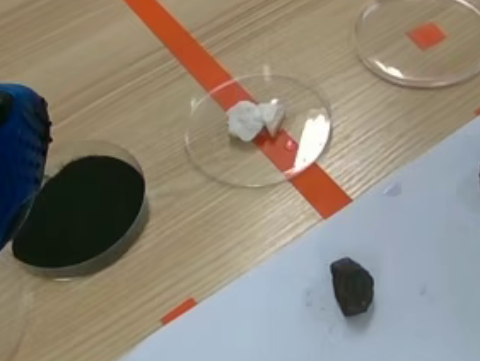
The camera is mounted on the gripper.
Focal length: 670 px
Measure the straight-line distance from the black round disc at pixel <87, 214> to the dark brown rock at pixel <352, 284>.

6.2in

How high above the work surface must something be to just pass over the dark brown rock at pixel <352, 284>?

0.8in

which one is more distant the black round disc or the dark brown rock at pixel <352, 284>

the black round disc

